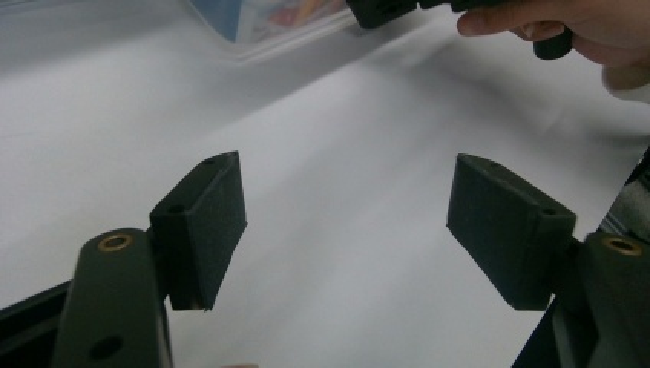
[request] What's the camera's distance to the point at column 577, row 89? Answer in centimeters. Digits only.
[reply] 32
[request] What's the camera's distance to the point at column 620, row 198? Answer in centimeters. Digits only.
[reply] 25
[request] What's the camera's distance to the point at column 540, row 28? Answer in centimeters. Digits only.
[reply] 23
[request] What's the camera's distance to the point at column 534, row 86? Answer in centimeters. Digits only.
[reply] 30
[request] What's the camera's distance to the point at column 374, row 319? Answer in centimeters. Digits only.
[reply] 16
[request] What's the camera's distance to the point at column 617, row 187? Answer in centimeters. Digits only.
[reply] 26
